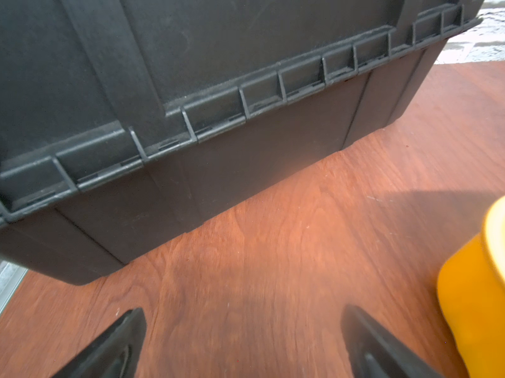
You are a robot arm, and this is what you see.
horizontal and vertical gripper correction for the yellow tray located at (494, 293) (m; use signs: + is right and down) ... [0.115, -0.005]
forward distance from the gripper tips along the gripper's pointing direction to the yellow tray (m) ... 0.005
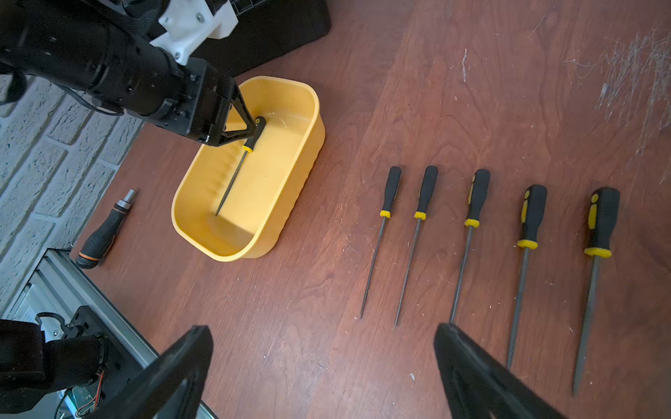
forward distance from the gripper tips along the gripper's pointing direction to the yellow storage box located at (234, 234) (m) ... 0.239
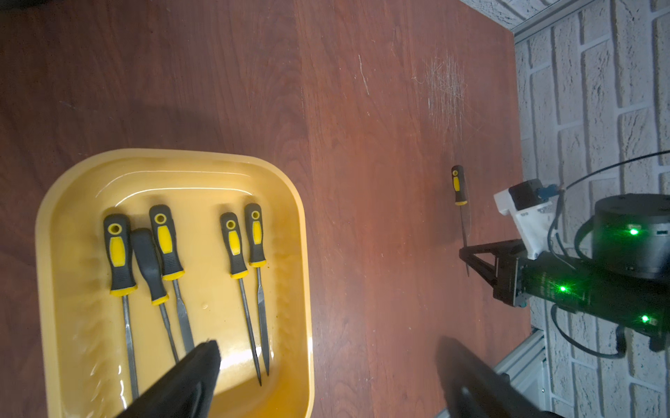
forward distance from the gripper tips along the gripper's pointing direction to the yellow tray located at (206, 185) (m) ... 0.154
